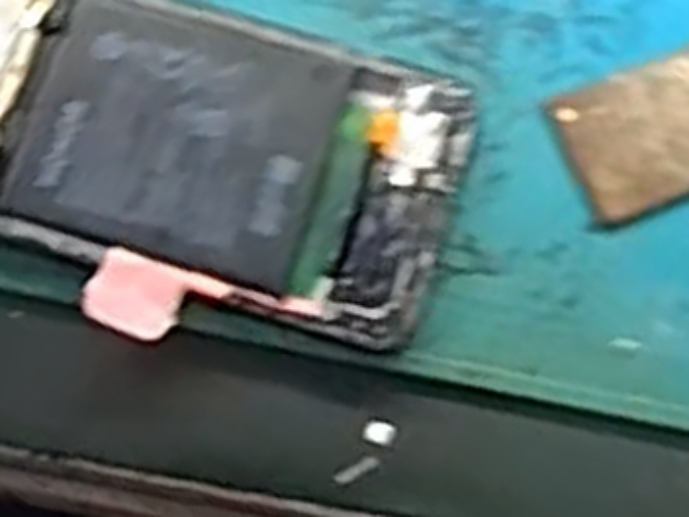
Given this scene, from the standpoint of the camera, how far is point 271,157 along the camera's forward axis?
381mm

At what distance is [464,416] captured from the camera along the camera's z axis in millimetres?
378

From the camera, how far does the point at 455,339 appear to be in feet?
1.244

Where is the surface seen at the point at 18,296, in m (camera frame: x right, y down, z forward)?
(-0.080, 0.009, 0.382)

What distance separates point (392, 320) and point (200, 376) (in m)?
0.049

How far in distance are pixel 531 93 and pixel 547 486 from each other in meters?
0.100

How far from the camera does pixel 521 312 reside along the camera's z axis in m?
0.383

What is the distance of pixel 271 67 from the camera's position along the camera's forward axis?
0.390 meters

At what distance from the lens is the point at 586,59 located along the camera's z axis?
402 millimetres

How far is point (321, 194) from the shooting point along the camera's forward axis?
0.383 meters

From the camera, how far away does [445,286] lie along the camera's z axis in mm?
382

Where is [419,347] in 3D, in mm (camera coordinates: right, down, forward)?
(18, 22, 377)

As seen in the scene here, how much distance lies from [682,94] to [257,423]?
13.6cm

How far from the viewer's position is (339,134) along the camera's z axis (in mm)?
389

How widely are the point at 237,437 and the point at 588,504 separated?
0.086 meters

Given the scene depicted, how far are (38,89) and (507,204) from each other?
121 millimetres

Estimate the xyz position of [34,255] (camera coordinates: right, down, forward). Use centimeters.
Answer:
(-7.6, -0.1, 38.0)

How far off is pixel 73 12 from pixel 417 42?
89 mm
